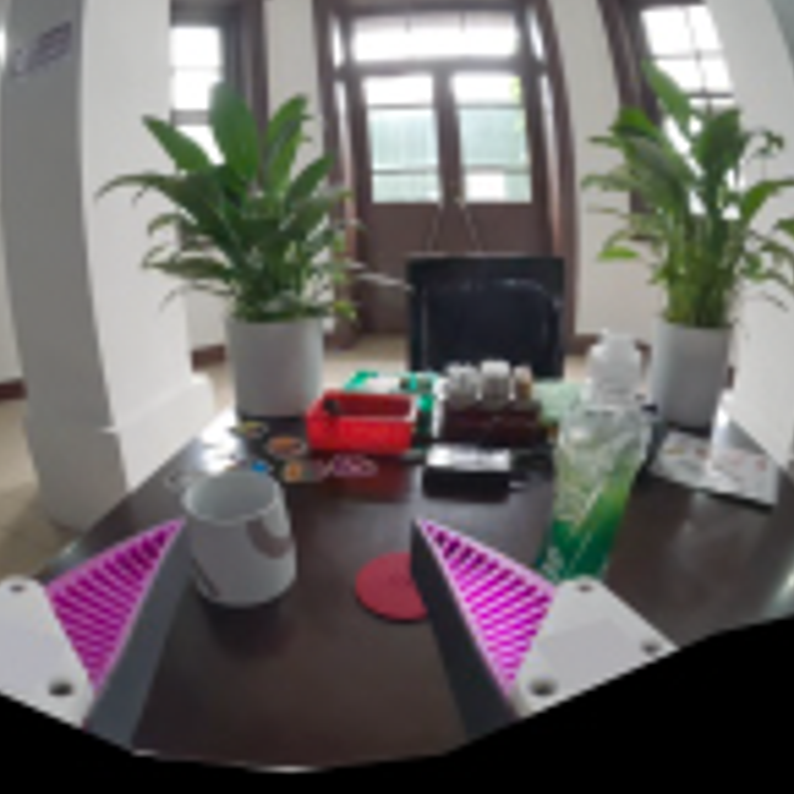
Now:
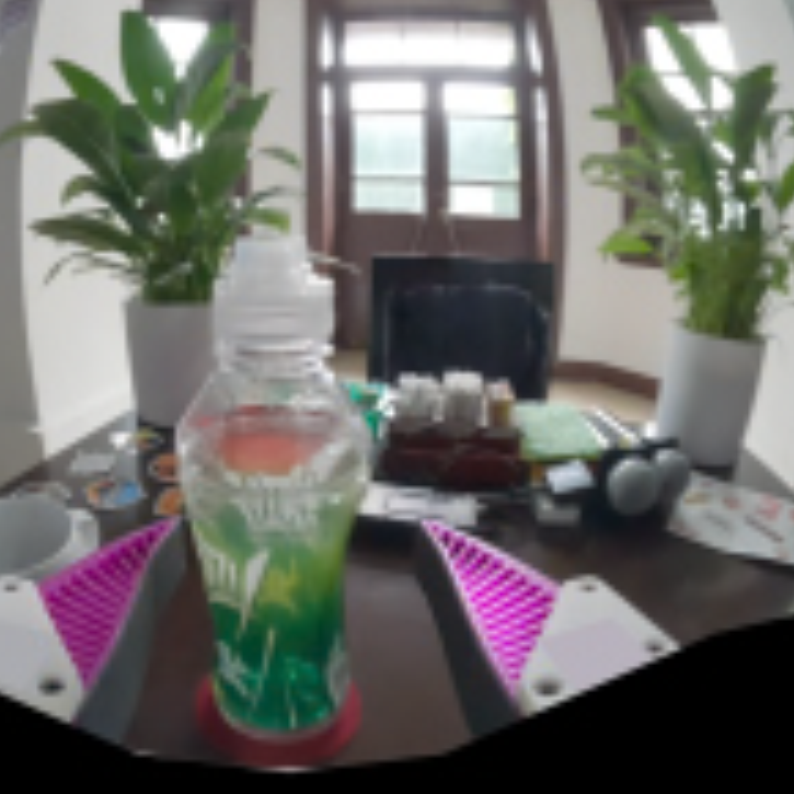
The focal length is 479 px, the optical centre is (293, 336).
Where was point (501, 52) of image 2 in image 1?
[504, 41]
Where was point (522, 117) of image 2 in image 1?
[529, 104]
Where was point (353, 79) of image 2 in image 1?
[364, 75]
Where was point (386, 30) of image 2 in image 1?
[392, 24]
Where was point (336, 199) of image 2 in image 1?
[357, 193]
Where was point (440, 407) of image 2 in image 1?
[480, 389]
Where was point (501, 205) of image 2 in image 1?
[513, 189]
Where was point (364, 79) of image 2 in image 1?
[375, 74]
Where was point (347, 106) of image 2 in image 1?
[361, 102]
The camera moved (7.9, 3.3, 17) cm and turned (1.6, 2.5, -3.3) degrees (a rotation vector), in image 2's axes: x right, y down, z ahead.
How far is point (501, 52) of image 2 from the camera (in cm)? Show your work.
Same point in image 1: (504, 41)
Lens distortion: too large to triangulate
Estimated depth ≈ 295.7 cm
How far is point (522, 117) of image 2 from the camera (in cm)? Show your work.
Same point in image 1: (529, 104)
Lens distortion: too large to triangulate
Estimated depth ≈ 300.4 cm
